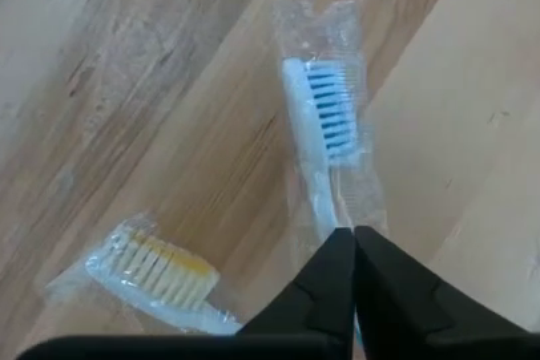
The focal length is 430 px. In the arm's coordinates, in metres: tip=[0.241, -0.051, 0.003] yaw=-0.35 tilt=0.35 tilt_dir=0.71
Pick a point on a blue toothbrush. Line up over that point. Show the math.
Blue toothbrush: at (323, 146)
Where the gripper would land: (343, 226)
Offset right in the picture: about -0.006 m
Offset up in the picture: about 0.023 m
Picture right, in the arm's axes = (cos(yaw), sin(yaw)) = (cos(-0.35), sin(-0.35)) = (0.939, -0.343)
Picture up, in the arm's axes = (-sin(yaw), cos(yaw)) = (0.343, 0.939)
Move = offset right * picture right + offset up * picture up = -0.006 * (0.939, -0.343) + 0.023 * (0.343, 0.939) = (0.002, 0.024) m
Goal = tip + move = (0.241, -0.051) + (0.002, 0.024) = (0.243, -0.027) m
Length of the move = sqrt(0.002^2 + 0.024^2) = 0.024 m
Lined up already (within 0.02 m)? 0.024 >= 0.02, so no
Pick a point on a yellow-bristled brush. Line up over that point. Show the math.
Yellow-bristled brush: at (160, 267)
Where the gripper would land: (343, 226)
Offset right in the picture: about -0.049 m
Offset up in the picture: about -0.007 m
Picture right, in the arm's axes = (cos(yaw), sin(yaw)) = (cos(-0.35), sin(-0.35)) = (0.939, -0.343)
Picture up, in the arm's axes = (-sin(yaw), cos(yaw)) = (0.343, 0.939)
Move = offset right * picture right + offset up * picture up = -0.049 * (0.939, -0.343) + (-0.007) * (0.343, 0.939) = (-0.048, 0.010) m
Goal = tip + move = (0.241, -0.051) + (-0.048, 0.010) = (0.193, -0.041) m
Length of the move = sqrt((-0.048)^2 + 0.010^2) = 0.049 m
Lined up already (within 0.02 m)? 0.049 >= 0.02, so no
